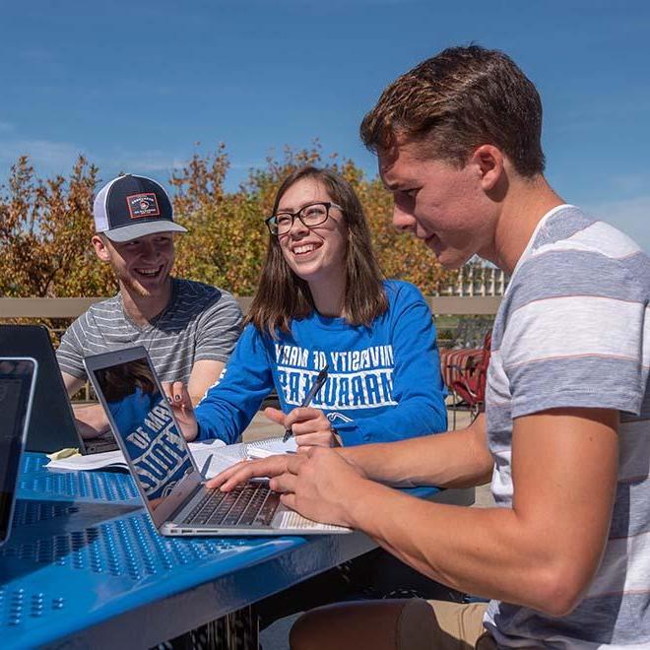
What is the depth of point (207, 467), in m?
1.89
